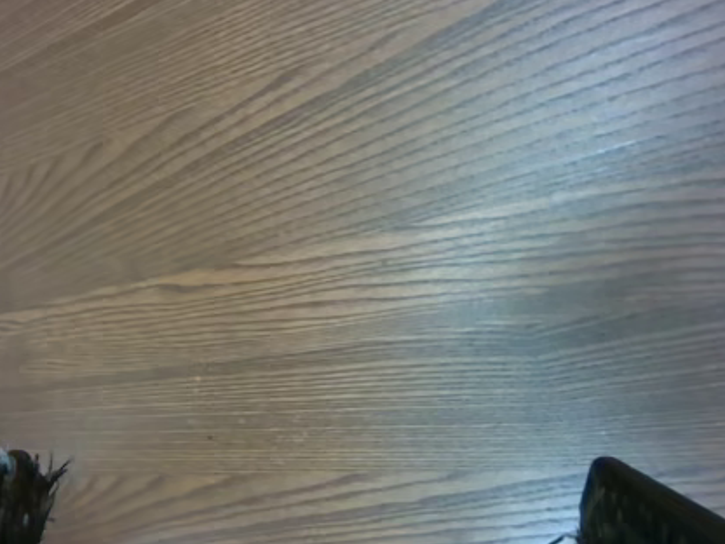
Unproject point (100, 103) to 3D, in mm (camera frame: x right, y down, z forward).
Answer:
(-213, -136, 443)

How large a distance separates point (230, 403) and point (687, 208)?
32.7cm

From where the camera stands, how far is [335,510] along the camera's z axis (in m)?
0.407

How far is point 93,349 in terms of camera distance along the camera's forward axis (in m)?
0.475

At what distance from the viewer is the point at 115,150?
1.452 feet

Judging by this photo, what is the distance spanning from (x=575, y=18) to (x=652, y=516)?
30.4 centimetres

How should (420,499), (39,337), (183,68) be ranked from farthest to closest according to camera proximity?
(39,337) → (183,68) → (420,499)

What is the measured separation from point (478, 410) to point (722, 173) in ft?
0.614

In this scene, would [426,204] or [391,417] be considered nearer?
[426,204]

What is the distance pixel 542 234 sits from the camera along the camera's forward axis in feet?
1.105

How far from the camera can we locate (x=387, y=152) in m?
0.364

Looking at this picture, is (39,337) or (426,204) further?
(39,337)

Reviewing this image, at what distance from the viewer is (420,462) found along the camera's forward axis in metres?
0.379

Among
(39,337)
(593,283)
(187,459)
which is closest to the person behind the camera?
(593,283)

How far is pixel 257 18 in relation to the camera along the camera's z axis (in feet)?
1.265

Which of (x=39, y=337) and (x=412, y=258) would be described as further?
(x=39, y=337)

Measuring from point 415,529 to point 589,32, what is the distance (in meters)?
0.326

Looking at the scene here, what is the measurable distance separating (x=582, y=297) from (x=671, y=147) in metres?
0.091

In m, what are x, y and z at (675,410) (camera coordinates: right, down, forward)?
(0.172, 0.077, 0.322)

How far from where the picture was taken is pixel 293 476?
16.40 inches

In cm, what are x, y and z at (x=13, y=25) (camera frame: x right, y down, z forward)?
(-30.4, -21.5, 46.9)

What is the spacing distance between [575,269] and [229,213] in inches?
9.34

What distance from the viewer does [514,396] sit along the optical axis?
352mm
